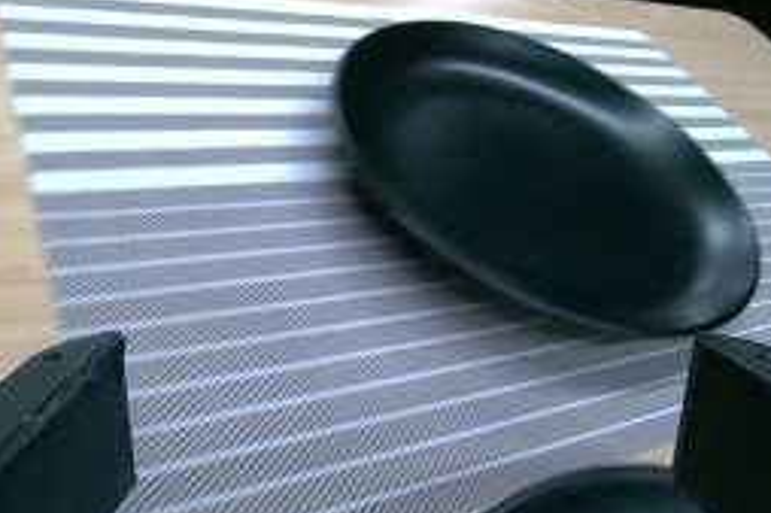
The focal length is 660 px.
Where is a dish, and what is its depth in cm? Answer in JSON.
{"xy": [532, 171], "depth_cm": 32.8}
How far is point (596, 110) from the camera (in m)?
0.365
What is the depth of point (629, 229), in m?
0.324
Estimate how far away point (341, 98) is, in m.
0.280
